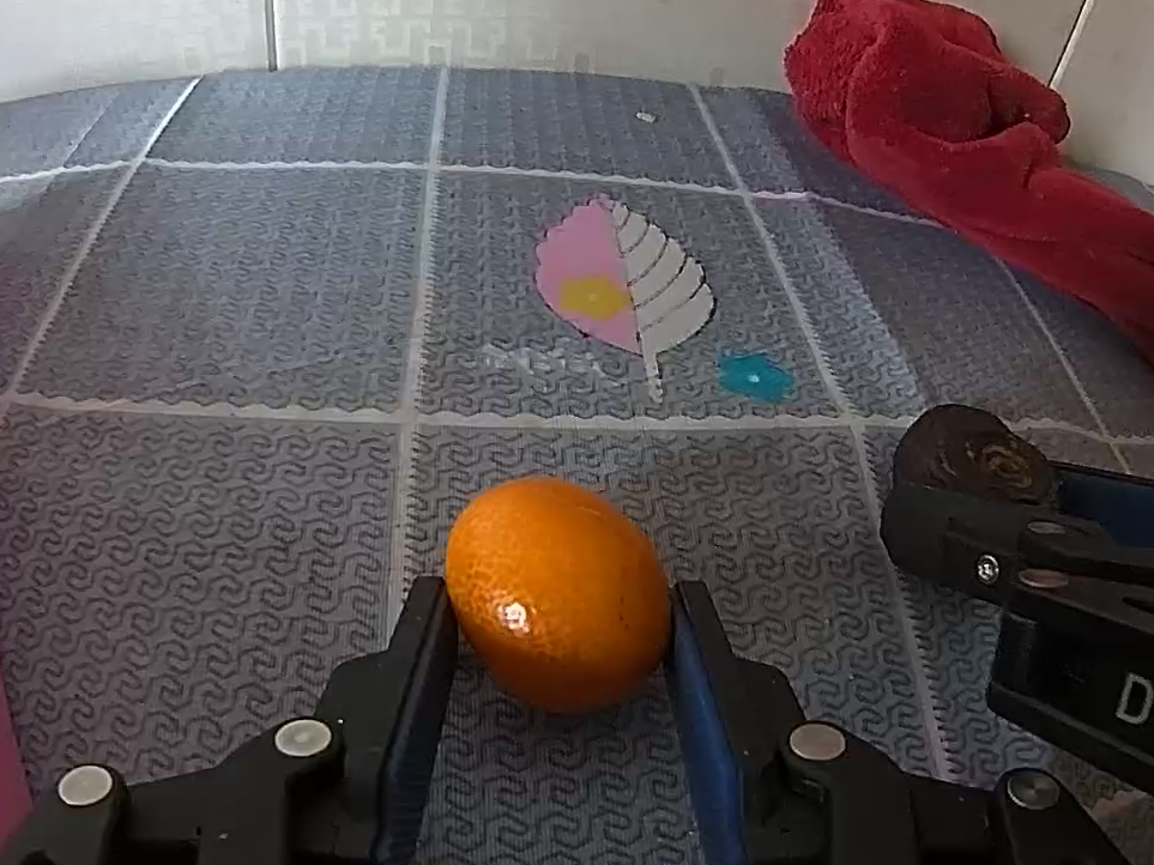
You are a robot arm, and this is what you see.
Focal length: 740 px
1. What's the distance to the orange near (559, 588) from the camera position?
103 millimetres
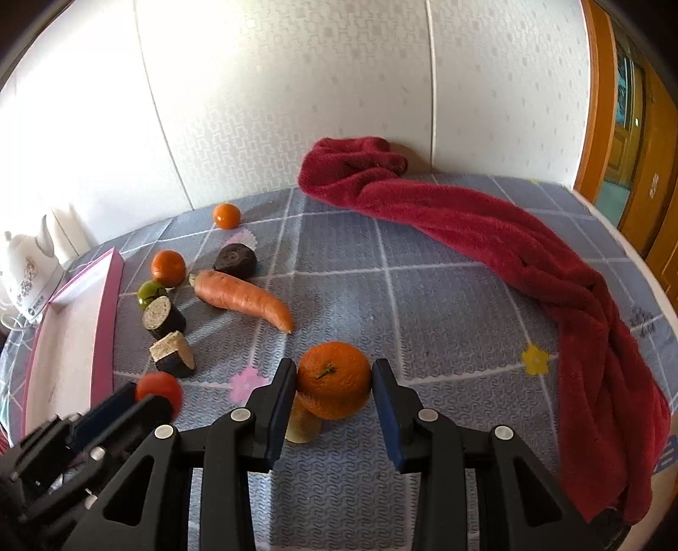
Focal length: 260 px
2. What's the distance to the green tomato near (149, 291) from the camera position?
204 millimetres
